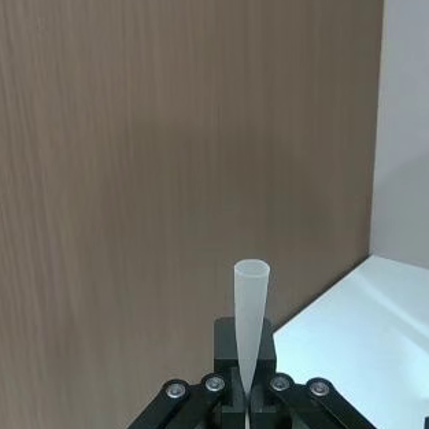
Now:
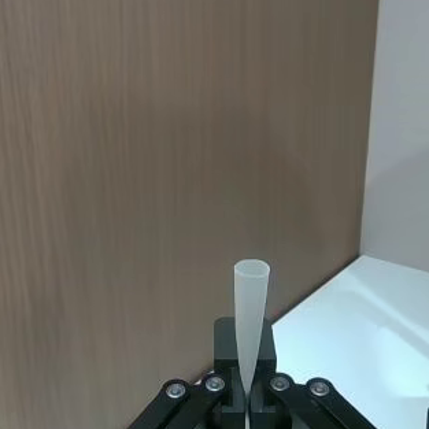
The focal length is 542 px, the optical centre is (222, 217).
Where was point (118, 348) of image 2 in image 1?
[128, 354]
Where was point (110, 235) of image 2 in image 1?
[117, 245]
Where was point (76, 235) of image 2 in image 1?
[83, 246]
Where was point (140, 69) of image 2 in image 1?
[143, 82]
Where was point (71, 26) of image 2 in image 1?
[75, 45]
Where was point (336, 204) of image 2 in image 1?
[344, 205]
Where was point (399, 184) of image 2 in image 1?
[407, 183]
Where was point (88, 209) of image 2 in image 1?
[95, 220]
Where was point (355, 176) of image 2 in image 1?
[363, 176]
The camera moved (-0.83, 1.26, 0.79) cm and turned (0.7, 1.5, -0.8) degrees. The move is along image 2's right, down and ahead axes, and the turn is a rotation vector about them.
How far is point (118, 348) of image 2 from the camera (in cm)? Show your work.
In image 1: (128, 354)
Lens distortion: small
Without the rotation = (128, 354) rotated by (-0.7, -1.5, 0.8) degrees = (111, 360)
Parallax in y = 360 - 348 = 12 px
Pixels from centre = 360 - 217 = 143 px
Depth = (focal length * move down - pixels from centre * move ahead) / parallax = (542 * 1.26 - 143 * 0.79) / 12 = (682.92 - 112.97) / 12 = 569.95 / 12 = 47.5 cm
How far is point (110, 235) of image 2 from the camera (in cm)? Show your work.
In image 1: (117, 245)
Lens distortion: small
Without the rotation = (117, 245) rotated by (-0.7, -1.5, 0.8) degrees = (102, 250)
Parallax in y = 250 - 235 = 15 px
Pixels from centre = 250 - 217 = 33 px
Depth = (focal length * move down - pixels from centre * move ahead) / parallax = (542 * 1.26 - 33 * 0.79) / 15 = (682.92 - 26.07) / 15 = 656.85 / 15 = 43.8 cm
